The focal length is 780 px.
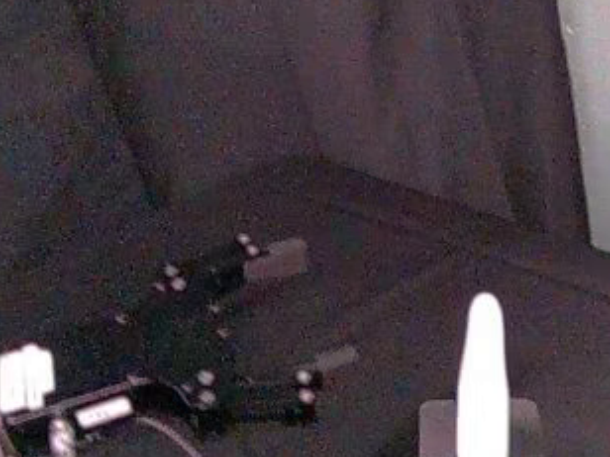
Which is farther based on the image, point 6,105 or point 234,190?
point 234,190

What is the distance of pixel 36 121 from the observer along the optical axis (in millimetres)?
773

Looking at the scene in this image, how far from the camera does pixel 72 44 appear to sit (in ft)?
2.502

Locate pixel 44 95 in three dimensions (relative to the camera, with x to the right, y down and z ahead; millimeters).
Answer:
(-243, -127, 768)

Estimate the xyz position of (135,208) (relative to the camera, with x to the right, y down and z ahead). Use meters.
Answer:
(-0.175, -0.023, 0.856)

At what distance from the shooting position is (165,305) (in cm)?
40.2

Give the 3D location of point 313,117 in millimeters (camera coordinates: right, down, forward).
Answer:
(11, -127, 892)

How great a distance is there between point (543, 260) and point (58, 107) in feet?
1.579

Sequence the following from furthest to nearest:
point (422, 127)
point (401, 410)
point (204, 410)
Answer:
point (422, 127) → point (401, 410) → point (204, 410)

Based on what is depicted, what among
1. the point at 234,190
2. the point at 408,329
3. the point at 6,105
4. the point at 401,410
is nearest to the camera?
the point at 401,410

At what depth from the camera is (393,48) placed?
0.871 metres

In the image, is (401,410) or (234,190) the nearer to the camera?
(401,410)

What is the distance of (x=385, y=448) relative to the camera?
0.455 m

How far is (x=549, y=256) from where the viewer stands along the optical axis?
574mm

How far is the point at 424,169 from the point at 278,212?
0.240 m

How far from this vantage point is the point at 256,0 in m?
0.817

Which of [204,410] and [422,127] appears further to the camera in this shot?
[422,127]

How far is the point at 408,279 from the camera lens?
0.604 meters

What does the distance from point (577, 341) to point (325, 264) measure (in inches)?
9.38

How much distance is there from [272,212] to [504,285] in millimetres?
288

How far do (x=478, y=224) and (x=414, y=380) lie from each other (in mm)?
194

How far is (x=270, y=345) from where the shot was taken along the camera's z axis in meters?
0.580

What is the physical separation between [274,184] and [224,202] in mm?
54
